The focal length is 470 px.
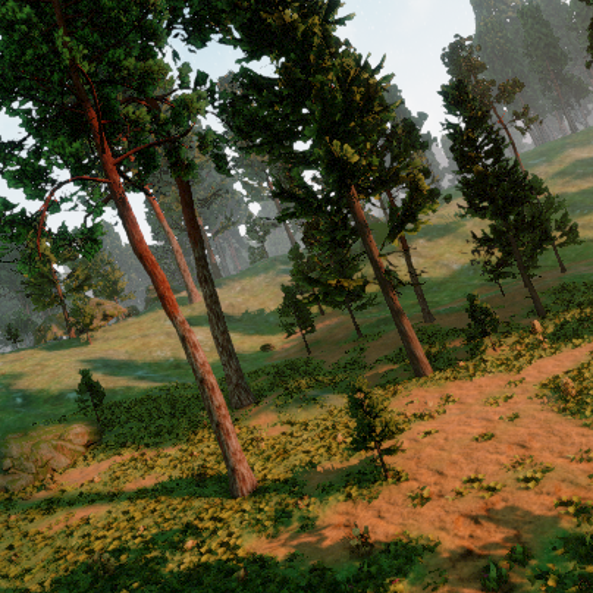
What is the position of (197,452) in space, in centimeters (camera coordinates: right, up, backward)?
(-473, -739, -2382)

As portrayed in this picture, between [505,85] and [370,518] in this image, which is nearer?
[370,518]

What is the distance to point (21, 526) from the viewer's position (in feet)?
66.3

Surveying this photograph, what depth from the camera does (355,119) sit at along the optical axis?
75.2 feet

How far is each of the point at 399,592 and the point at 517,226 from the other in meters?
25.4

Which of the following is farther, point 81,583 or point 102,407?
point 102,407

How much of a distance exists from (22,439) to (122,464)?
240 inches

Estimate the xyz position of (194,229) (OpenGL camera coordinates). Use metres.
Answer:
(-6.50, 4.42, -30.13)

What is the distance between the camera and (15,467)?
2559cm

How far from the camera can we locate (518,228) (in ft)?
100

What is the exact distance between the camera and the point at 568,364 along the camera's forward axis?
22.4 metres

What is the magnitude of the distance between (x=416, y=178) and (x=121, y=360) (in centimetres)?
3433

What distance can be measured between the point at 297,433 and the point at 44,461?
44.8 feet

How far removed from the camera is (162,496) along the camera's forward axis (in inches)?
779

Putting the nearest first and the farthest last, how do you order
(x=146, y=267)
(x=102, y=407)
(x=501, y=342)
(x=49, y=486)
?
(x=146, y=267)
(x=49, y=486)
(x=501, y=342)
(x=102, y=407)

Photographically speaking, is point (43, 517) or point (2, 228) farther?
point (43, 517)

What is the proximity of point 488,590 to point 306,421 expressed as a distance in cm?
1421

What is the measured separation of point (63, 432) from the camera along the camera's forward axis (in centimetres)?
2766

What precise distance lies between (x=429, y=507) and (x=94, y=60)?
2164 centimetres

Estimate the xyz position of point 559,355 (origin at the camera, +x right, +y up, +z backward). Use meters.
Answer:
(13.46, -2.93, -23.87)

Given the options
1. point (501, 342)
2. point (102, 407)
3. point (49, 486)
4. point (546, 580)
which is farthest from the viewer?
point (102, 407)

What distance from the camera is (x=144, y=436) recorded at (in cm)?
2897

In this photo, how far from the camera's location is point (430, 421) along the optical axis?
21.1 m
